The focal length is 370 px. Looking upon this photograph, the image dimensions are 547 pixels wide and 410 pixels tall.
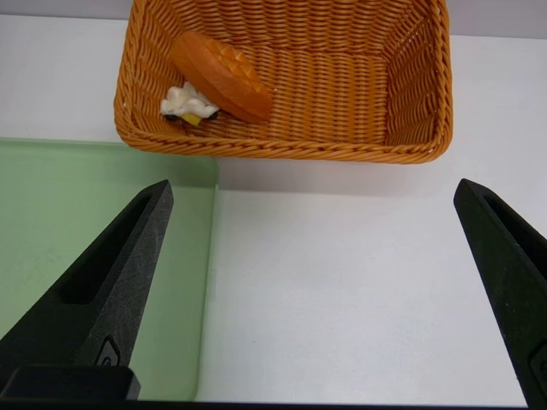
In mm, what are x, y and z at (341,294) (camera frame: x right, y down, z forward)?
(68, 89, 367)

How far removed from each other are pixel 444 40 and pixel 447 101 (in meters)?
0.061

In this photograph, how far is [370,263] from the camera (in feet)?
1.229

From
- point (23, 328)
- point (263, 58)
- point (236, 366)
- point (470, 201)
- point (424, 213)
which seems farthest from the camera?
point (263, 58)

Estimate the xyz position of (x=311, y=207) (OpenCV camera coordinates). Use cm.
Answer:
(4.0, 0.3, 39.0)

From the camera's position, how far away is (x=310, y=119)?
0.407 metres

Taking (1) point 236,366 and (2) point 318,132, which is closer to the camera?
(1) point 236,366

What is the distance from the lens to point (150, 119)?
0.358 m

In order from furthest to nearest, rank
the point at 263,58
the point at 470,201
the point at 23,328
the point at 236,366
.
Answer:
1. the point at 263,58
2. the point at 236,366
3. the point at 470,201
4. the point at 23,328

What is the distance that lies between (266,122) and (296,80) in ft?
0.206

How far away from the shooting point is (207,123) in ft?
1.335

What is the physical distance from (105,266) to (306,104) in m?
0.357

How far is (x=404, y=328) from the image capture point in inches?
14.10

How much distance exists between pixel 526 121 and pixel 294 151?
0.964ft

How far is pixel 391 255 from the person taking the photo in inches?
14.81

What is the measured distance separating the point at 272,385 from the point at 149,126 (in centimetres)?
27.0

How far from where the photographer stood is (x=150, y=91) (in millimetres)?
364

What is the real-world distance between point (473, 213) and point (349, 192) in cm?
29.0

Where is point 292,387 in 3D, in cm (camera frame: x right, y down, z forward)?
(1.8, 17.3, 34.7)

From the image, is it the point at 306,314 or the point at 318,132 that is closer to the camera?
the point at 306,314

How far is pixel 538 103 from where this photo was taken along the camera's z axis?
42.1 centimetres

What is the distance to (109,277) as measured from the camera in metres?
0.079

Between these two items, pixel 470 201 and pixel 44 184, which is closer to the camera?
pixel 470 201
